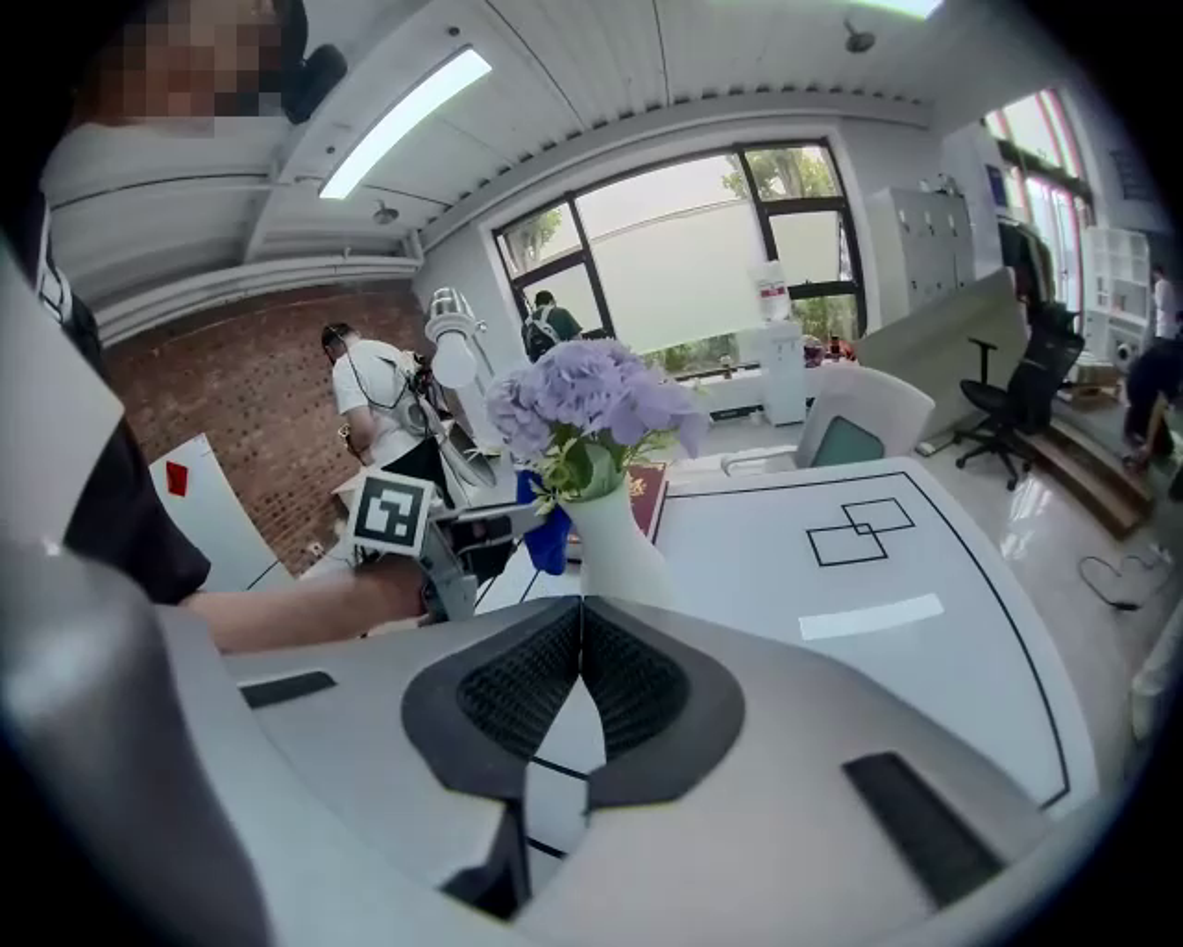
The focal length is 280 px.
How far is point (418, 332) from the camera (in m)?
2.900
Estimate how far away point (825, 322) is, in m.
2.091
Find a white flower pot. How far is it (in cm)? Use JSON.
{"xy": [621, 563], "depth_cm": 22.0}
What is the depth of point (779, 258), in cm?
195.9
